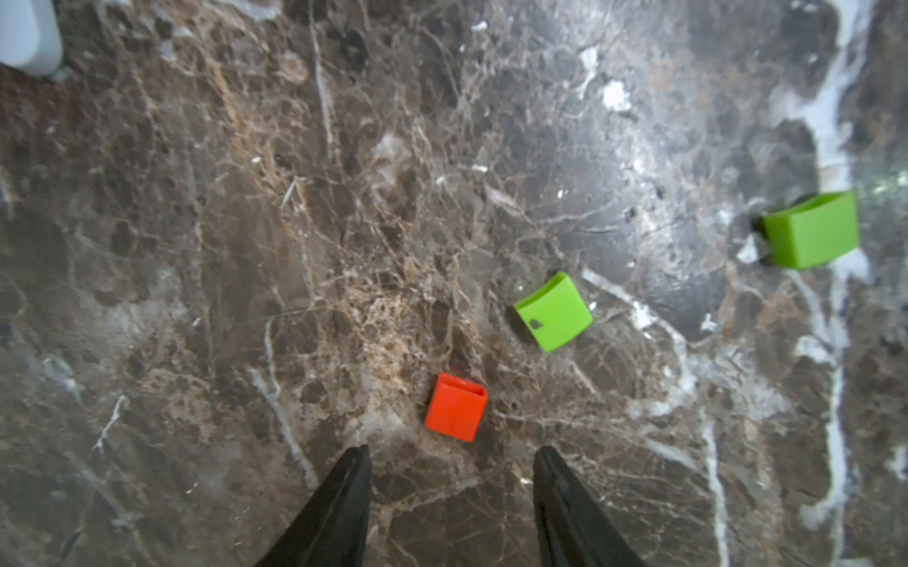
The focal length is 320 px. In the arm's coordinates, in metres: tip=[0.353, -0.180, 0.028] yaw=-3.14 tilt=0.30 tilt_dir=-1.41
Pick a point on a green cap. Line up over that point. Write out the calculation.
Green cap: pixel (554, 313)
Going straight down, the gripper lands at: (452, 435)
Error right in the image ≈ 0.031 m
Error up in the image ≈ 0.041 m
Image right, in the arm's axes = (cos(yaw), sin(yaw)) = (cos(-3.14), sin(-3.14)) = (-1.000, -0.002)
Image up, in the arm's axes = (-sin(yaw), cos(yaw)) = (0.002, -1.000)
Move = error right × image right + error up × image up = 0.031 × (-1.000, -0.002) + 0.041 × (0.002, -1.000) = (-0.031, -0.041) m
Goal = tip + move = (0.353, -0.180) + (-0.031, -0.041) = (0.322, -0.221) m
Distance to move = √((-0.031)² + (-0.041)²) = 0.051 m
Lined up before the move (within 0.02 m)? 0.051 ≥ 0.02, so no
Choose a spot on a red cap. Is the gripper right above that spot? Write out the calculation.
Red cap: pixel (455, 407)
Going straight down, the gripper lands at: (452, 435)
Error right in the image ≈ 0.001 m
Error up in the image ≈ 0.010 m
Image right, in the arm's axes = (cos(yaw), sin(yaw)) = (cos(-3.14), sin(-3.14)) = (-1.000, -0.002)
Image up, in the arm's axes = (-sin(yaw), cos(yaw)) = (0.002, -1.000)
Move = error right × image right + error up × image up = 0.001 × (-1.000, -0.002) + 0.010 × (0.002, -1.000) = (-0.001, -0.010) m
Goal = tip + move = (0.353, -0.180) + (-0.001, -0.010) = (0.352, -0.190) m
Distance to move = √((-0.001)² + (-0.010)²) = 0.010 m
Lined up (within 0.02 m)? 0.010 < 0.02, so yes
